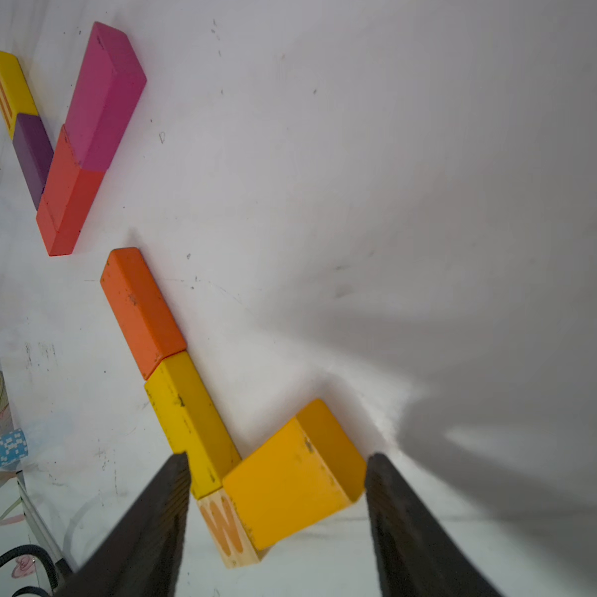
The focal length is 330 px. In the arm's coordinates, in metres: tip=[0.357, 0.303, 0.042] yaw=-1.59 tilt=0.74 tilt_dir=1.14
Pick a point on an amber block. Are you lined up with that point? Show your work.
Amber block: at (289, 481)
Where the gripper would land if lowered vertically: (306, 450)
Error right in the image ~ -0.007 m
Error up in the image ~ -0.014 m
Image right, in the arm's axes = (cos(yaw), sin(yaw)) = (cos(-1.59), sin(-1.59)) = (-0.019, -1.000)
Image up, in the arm's axes = (-sin(yaw), cos(yaw)) = (1.000, -0.019)
Move = error right * image right + error up * image up = -0.007 * (-0.019, -1.000) + (-0.014) * (1.000, -0.019) = (-0.014, 0.007) m
New position = tip + move = (0.357, 0.303) + (-0.014, 0.007) = (0.343, 0.310) m
Distance to move = sqrt((-0.014)**2 + 0.007**2) = 0.016 m
Lined up (within 0.02 m)? 0.016 < 0.02, so yes
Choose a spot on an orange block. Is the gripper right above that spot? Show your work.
Orange block: at (142, 310)
Where the gripper would land if lowered vertically: (306, 450)
Error right in the image ~ -0.096 m
Error up in the image ~ 0.026 m
Image right, in the arm's axes = (cos(yaw), sin(yaw)) = (cos(-1.59), sin(-1.59)) = (-0.019, -1.000)
Image up, in the arm's axes = (-sin(yaw), cos(yaw)) = (1.000, -0.019)
Move = error right * image right + error up * image up = -0.096 * (-0.019, -1.000) + 0.026 * (1.000, -0.019) = (0.028, 0.096) m
New position = tip + move = (0.357, 0.303) + (0.028, 0.096) = (0.385, 0.399) m
Distance to move = sqrt(0.028**2 + 0.096**2) = 0.100 m
Lined up (within 0.02 m)? 0.100 >= 0.02, so no
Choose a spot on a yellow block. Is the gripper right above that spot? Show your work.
Yellow block: at (190, 418)
Where the gripper would land if lowered vertically: (306, 450)
Error right in the image ~ -0.062 m
Error up in the image ~ -0.014 m (as if seen from straight overhead; perspective puts the point's pixel above the landing spot)
Image right, in the arm's axes = (cos(yaw), sin(yaw)) = (cos(-1.59), sin(-1.59)) = (-0.019, -1.000)
Image up, in the arm's axes = (-sin(yaw), cos(yaw)) = (1.000, -0.019)
Move = error right * image right + error up * image up = -0.062 * (-0.019, -1.000) + (-0.014) * (1.000, -0.019) = (-0.013, 0.062) m
New position = tip + move = (0.357, 0.303) + (-0.013, 0.062) = (0.344, 0.365) m
Distance to move = sqrt((-0.013)**2 + 0.062**2) = 0.063 m
Lined up (within 0.02 m)? 0.063 >= 0.02, so no
